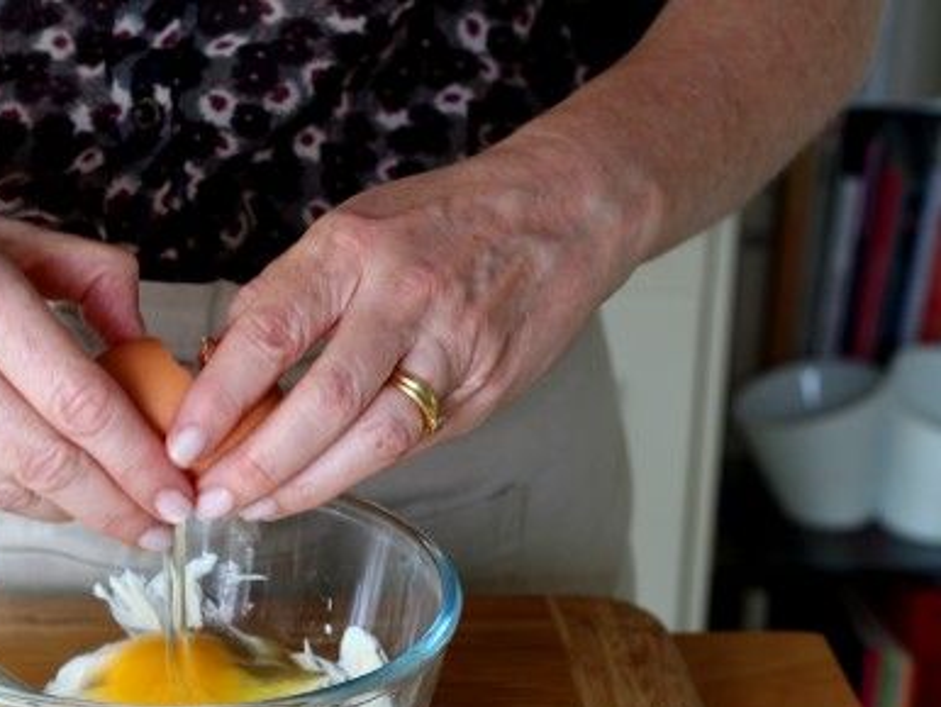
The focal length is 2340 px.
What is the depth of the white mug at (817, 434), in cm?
213.7
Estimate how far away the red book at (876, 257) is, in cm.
210.2
